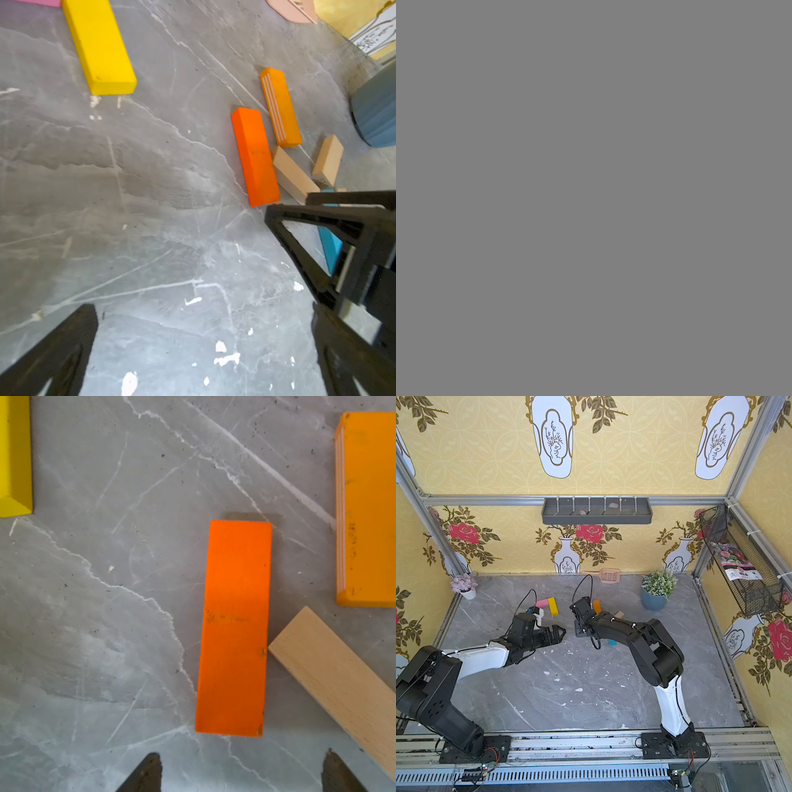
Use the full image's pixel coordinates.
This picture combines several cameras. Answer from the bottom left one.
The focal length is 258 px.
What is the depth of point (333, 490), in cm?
14.0
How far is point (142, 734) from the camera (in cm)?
12.4
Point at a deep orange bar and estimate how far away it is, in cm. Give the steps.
Pixel: (232, 628)
Opposite edges: (202, 626), (267, 630)
Size in the image = √((267 − 202)² + (630 − 626)²) = 65 px
Physical size ≈ 2.8 cm
Distance from the camera = focal length × physical size ÷ size in the image = 258 × 2.8 ÷ 65 = 11.1 cm
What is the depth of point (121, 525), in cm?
13.9
